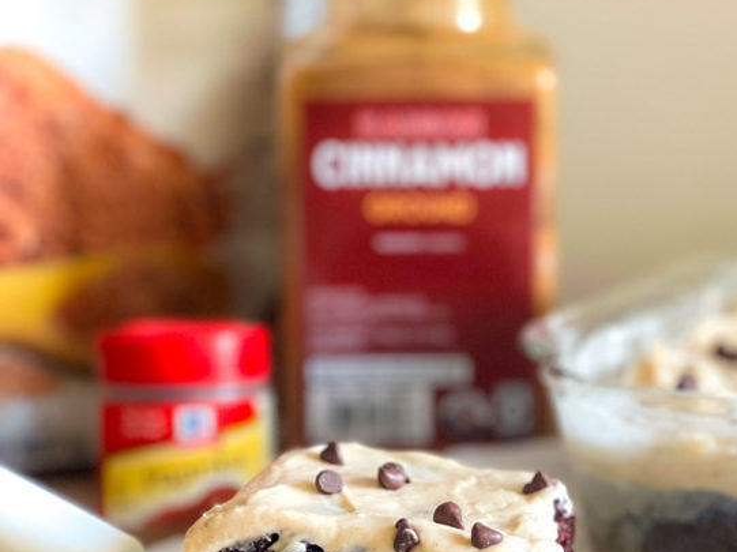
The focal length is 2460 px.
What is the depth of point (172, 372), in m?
0.62
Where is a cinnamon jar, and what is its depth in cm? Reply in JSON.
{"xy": [416, 181], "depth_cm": 66.6}
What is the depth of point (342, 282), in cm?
67.0
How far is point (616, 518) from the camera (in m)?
0.56
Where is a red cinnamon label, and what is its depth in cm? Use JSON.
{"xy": [416, 270], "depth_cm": 67.2}
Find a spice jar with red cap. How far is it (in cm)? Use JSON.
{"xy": [180, 417], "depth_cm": 61.8}
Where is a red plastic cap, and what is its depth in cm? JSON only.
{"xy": [185, 352], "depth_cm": 61.5}
